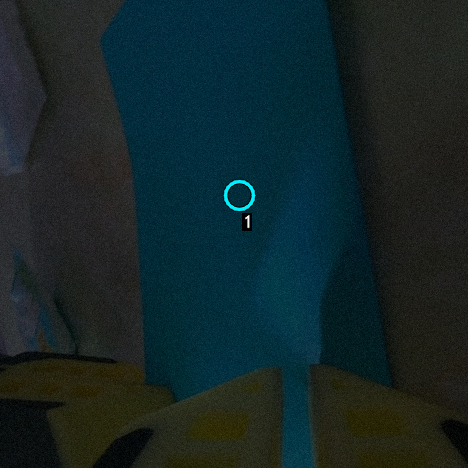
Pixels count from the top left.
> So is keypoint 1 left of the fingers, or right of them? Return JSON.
{"value": "left"}
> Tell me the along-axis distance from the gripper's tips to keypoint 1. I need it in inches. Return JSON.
{"value_in": 1}
